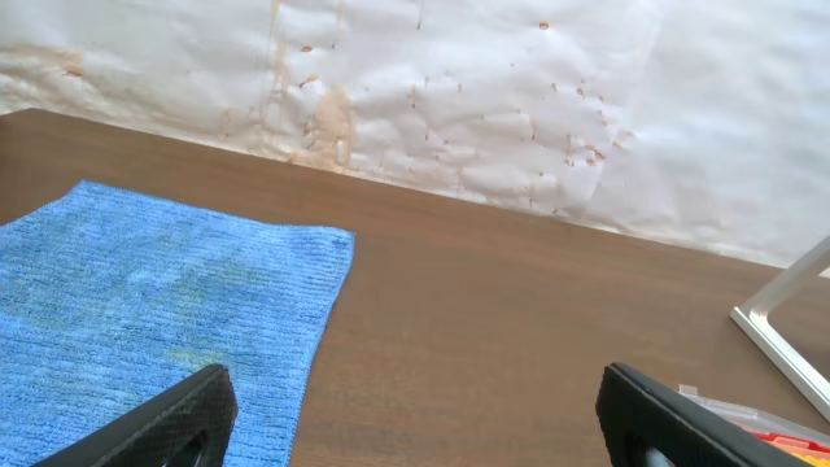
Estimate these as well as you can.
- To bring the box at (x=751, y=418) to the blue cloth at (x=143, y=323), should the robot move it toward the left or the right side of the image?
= left
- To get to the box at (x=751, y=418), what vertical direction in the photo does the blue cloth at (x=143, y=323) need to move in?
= down
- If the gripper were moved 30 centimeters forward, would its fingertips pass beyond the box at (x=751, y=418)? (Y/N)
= Y
